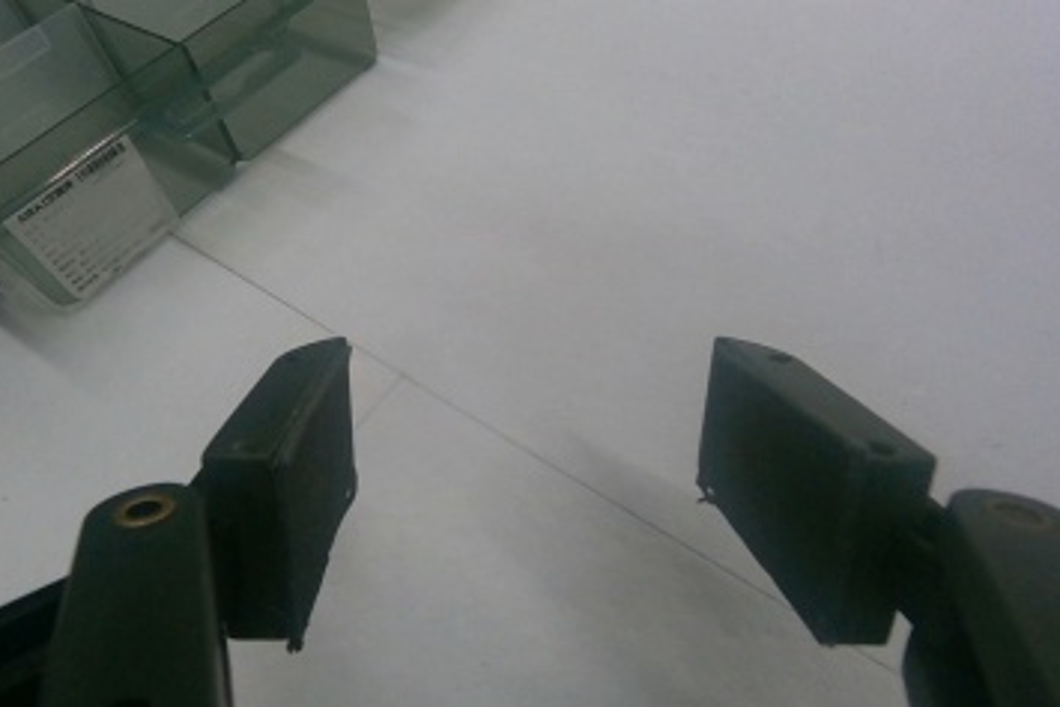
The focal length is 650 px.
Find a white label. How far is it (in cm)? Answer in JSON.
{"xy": [103, 216], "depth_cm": 16.2}
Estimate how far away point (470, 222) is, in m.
0.171
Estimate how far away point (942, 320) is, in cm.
13.8
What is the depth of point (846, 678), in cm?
10.6
